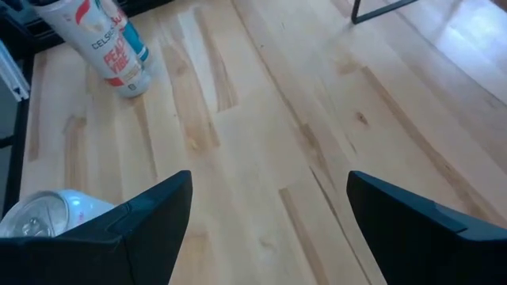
<question>With depth held fixed, what translation aligns the gripper with the can at (76, 18)? Say it as you would aloud.</question>
<answer>left eight inches, then up three inches</answer>
<question>Forward gap along the approach axis between gripper tips and the can at (76, 18)? Say it as you would aloud.</question>
<answer>eight inches</answer>
<question>Is 14 inches more than the distance from the fingertips to the lid at (36, 218)?</question>
<answer>yes</answer>
